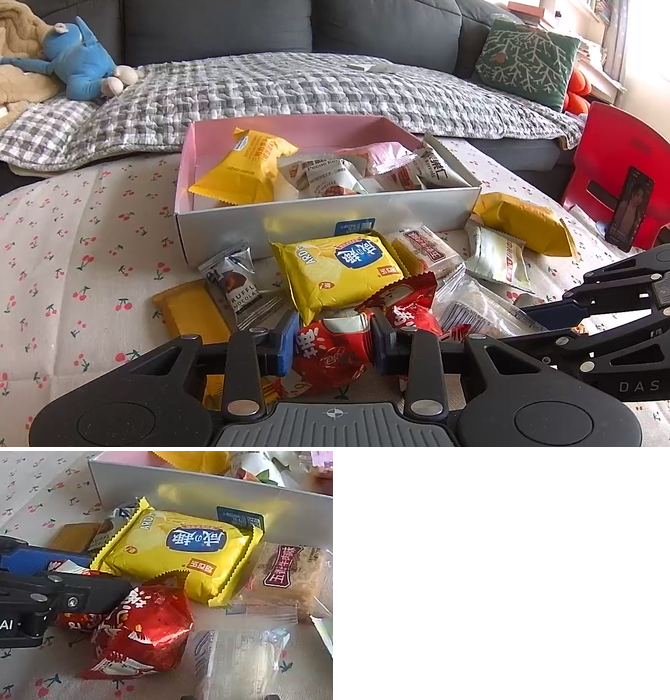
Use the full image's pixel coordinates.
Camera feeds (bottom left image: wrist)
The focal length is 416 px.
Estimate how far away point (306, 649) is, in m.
0.199
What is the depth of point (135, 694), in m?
0.190
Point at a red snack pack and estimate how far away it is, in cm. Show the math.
Position in the image: (144, 634)
Edges: (93, 637), (193, 617)
Span in pixels = sqrt((193 - 93)^2 + (637 - 617)^2) = 102 px
Actual span ≈ 4.7 cm
Distance from the camera = focal length * actual span / span in pixels = 416 * 4.7 / 102 = 19.2 cm
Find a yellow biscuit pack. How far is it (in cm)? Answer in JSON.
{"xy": [177, 556], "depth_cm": 22.4}
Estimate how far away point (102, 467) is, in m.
0.276
